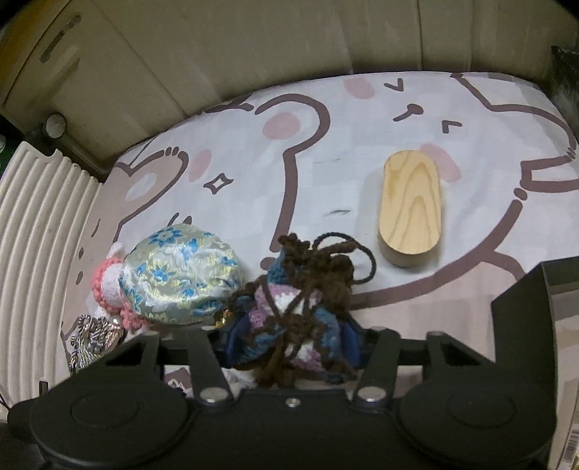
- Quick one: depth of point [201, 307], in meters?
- Approximately 0.170m
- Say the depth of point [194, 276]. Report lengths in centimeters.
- Approximately 18.0cm
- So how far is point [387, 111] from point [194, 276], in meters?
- Approximately 0.242m
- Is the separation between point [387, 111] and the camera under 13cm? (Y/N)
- N
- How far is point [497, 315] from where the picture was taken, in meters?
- Approximately 0.134m
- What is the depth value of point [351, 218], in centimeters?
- Approximately 20.7cm
